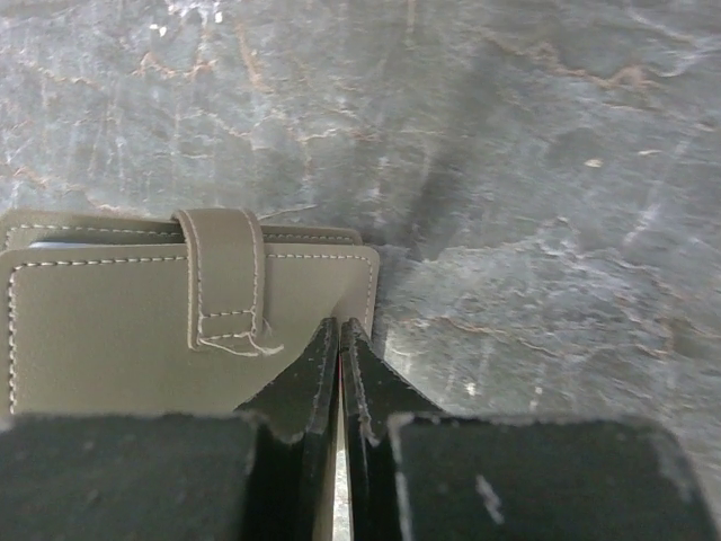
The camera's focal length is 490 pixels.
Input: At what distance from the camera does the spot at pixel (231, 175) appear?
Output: 0.191 m
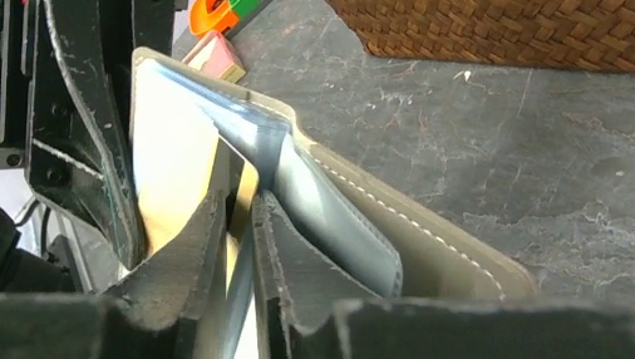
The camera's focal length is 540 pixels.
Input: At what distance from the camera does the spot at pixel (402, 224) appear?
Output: 0.112 m
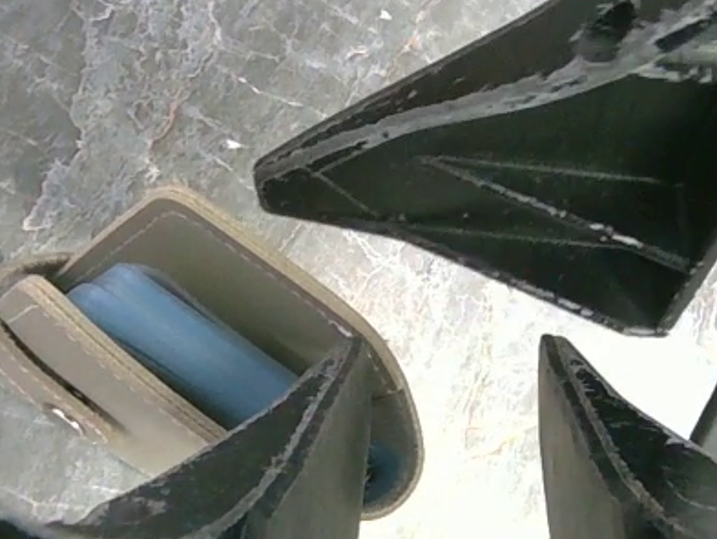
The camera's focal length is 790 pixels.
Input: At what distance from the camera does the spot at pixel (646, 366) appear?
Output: 0.319 m
